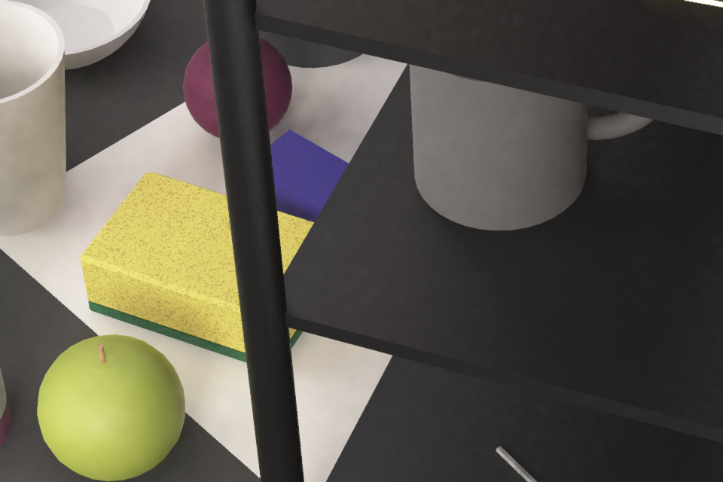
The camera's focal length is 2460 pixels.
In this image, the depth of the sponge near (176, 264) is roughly 1176 mm.
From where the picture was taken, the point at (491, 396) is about 1147 mm away.
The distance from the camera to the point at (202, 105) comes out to 1260 mm.
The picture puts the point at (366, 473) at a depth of 1118 mm.
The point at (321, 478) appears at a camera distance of 1126 mm.
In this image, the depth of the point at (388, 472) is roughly 1117 mm.
